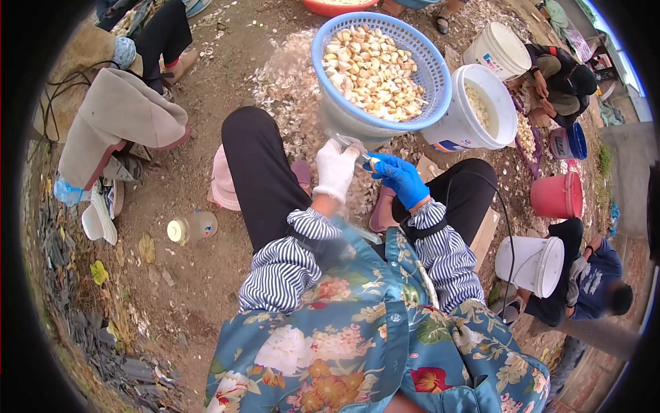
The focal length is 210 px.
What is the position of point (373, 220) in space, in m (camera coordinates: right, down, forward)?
(0.116, 0.029, 0.780)

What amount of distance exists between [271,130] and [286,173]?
9.4cm

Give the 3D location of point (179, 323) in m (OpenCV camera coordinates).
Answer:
(-0.794, 0.546, 0.701)

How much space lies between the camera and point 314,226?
34.5 cm

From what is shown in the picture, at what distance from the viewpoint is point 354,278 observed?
13.03 inches

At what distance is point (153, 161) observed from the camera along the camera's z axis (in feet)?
1.857

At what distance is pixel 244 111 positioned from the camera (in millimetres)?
330

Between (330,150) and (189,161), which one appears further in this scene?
(189,161)

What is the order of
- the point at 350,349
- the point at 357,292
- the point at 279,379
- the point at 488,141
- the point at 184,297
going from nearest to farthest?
1. the point at 279,379
2. the point at 350,349
3. the point at 357,292
4. the point at 488,141
5. the point at 184,297

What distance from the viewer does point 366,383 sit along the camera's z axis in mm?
136

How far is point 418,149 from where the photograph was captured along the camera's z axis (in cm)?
82.8

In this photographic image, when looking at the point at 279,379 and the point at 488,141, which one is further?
the point at 488,141

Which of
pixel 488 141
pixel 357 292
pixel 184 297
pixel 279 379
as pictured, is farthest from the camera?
pixel 184 297

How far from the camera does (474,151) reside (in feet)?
2.976

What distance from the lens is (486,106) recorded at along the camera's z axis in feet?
2.102

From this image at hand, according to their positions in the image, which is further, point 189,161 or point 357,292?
point 189,161

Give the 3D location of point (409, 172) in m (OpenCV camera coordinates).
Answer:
(0.129, -0.077, 0.387)

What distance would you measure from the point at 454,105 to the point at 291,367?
0.737m

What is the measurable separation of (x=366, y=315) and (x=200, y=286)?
32.63 inches

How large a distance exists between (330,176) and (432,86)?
1.319ft

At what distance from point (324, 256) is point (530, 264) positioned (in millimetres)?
1018

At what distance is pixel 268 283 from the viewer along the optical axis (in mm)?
311

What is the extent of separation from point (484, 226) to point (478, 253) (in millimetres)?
143
